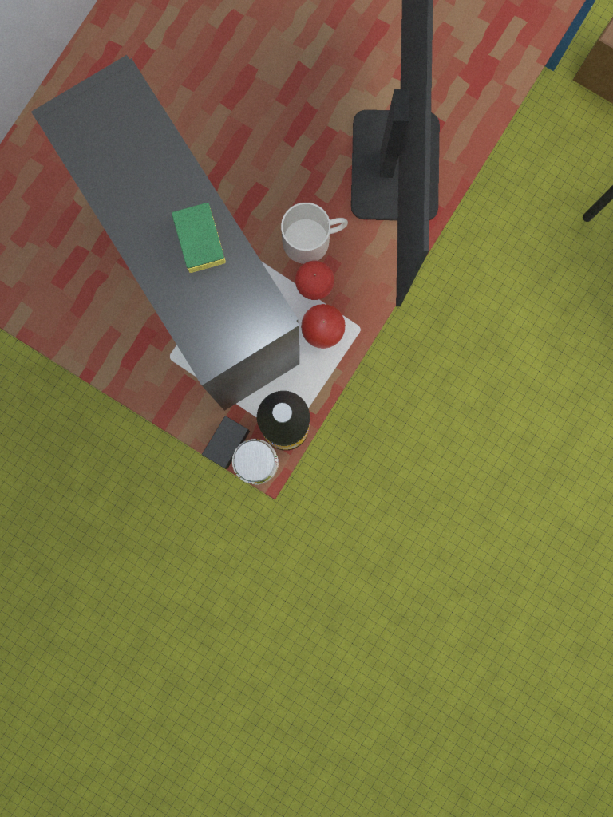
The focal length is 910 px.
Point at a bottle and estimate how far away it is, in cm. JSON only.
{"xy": [283, 420], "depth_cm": 143.1}
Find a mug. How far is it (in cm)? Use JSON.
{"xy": [307, 232], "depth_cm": 177.5}
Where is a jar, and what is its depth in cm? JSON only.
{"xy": [255, 461], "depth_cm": 163.1}
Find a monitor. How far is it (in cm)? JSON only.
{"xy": [405, 144], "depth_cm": 155.9}
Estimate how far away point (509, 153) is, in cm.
274.3
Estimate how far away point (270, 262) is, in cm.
177.3
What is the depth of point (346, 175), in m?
1.791
